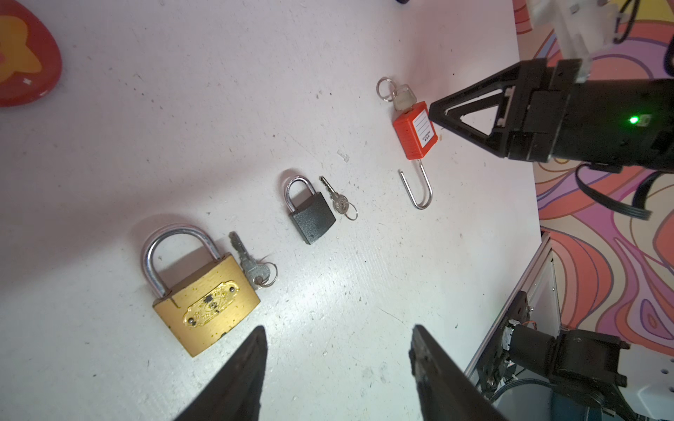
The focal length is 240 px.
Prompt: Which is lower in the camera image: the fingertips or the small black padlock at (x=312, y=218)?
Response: The fingertips are lower in the camera image.

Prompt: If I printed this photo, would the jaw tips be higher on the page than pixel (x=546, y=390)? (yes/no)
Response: Yes.

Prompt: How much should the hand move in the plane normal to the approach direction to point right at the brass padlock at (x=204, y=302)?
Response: Move 8.0 cm to the left and 2.5 cm down.

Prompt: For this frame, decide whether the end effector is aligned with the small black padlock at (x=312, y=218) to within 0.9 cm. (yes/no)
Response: No

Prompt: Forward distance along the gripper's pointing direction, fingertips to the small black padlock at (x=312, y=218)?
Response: Looks like 10.5 cm.

